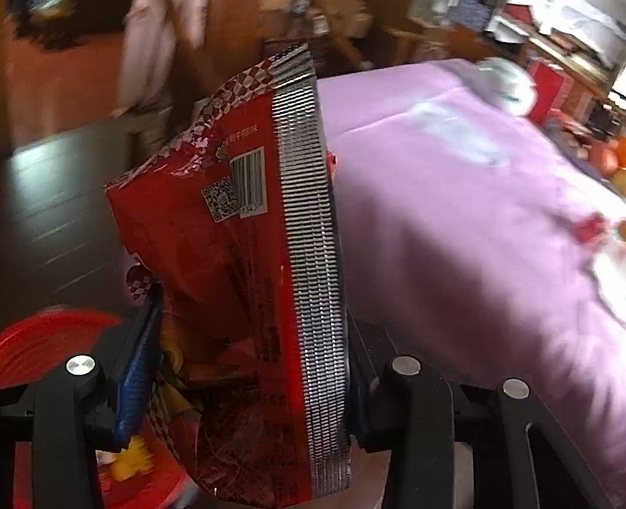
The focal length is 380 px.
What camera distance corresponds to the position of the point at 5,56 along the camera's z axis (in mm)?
914

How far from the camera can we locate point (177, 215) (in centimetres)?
9.8

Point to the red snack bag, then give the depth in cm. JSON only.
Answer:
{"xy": [238, 296], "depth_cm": 9.9}

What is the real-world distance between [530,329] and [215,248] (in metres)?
0.220

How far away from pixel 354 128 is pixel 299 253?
0.847ft

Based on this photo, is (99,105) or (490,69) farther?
(99,105)

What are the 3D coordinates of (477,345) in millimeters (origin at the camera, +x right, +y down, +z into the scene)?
(112, 63, 237)

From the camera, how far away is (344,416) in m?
0.085

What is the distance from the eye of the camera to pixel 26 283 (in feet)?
2.773

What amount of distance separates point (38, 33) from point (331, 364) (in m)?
3.330

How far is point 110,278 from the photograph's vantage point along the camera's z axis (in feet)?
3.214

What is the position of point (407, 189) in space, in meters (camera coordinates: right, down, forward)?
(0.070, -0.046, 0.272)

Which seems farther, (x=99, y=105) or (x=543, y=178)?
(x=99, y=105)

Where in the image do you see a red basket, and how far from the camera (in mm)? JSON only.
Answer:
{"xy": [39, 358], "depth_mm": 298}

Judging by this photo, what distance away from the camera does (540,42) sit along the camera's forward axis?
3910 mm

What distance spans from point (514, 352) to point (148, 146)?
75.8 cm

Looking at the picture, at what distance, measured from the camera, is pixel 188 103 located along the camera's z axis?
60.1 centimetres

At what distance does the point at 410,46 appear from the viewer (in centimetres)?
162.5
